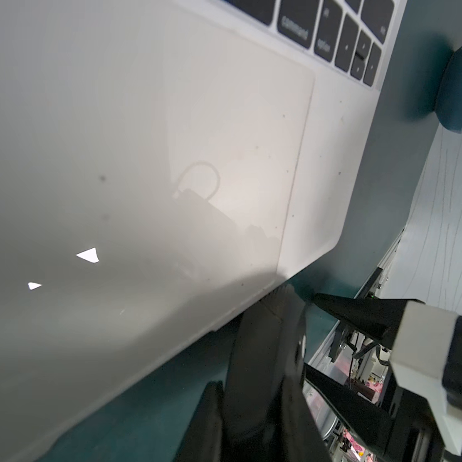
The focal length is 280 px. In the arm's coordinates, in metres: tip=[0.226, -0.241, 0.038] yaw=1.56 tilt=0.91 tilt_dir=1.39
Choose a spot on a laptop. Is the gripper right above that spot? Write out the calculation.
Laptop: pixel (112, 154)
Where the gripper would land: (193, 350)
Offset right in the picture: about -0.013 m
Offset up in the picture: about 0.078 m
Picture right, in the arm's axes = (cos(yaw), sin(yaw)) = (cos(1.56), sin(1.56)) = (0.011, 1.000)
Picture up, in the arm's axes = (-sin(yaw), cos(yaw)) = (-1.000, 0.011)
Move = offset right * picture right + offset up * picture up = -0.013 * (0.011, 1.000) + 0.078 * (-1.000, 0.011) = (-0.078, -0.012) m
New position = tip + move = (0.226, -0.241) + (-0.078, -0.012) = (0.148, -0.253) m
Distance to move = sqrt((-0.078)^2 + (-0.012)^2) = 0.079 m
Lined up (within 0.02 m)? 0.079 >= 0.02, so no
